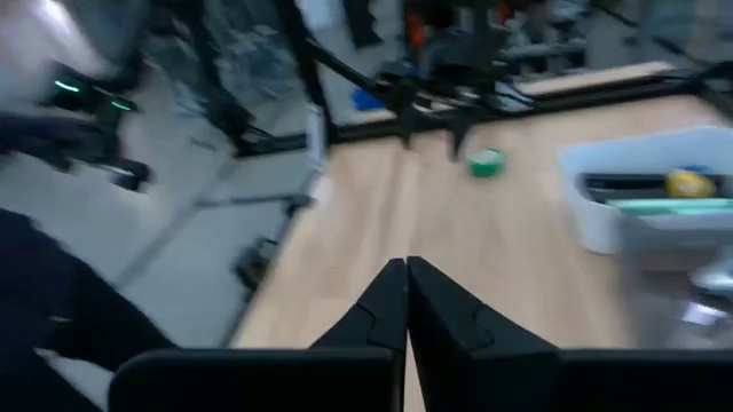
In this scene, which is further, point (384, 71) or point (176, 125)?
point (176, 125)

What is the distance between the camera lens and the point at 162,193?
305.3cm

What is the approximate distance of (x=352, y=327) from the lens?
6.4cm

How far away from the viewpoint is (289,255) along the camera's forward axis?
1.965 feet

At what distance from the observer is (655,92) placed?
2.309 ft

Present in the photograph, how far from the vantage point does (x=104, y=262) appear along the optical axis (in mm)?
2409

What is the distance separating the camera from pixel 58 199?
348.6cm

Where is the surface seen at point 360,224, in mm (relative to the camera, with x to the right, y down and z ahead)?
(-13, 26, 621)

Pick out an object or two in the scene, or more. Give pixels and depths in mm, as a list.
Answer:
- green roll (487, 160): 633 mm

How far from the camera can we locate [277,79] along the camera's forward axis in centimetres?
448.3

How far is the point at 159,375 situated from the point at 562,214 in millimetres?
567

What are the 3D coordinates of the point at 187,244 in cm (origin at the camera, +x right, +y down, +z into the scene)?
(-113.4, 22.1, 231.8)

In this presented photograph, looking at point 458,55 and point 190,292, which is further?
point 190,292

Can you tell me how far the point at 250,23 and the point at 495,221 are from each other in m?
4.589

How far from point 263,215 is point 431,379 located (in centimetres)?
236.9

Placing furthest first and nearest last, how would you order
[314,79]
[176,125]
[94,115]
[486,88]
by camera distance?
[176,125] > [314,79] > [94,115] > [486,88]

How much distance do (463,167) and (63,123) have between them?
2.195 feet

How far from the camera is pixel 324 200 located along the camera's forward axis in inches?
27.84
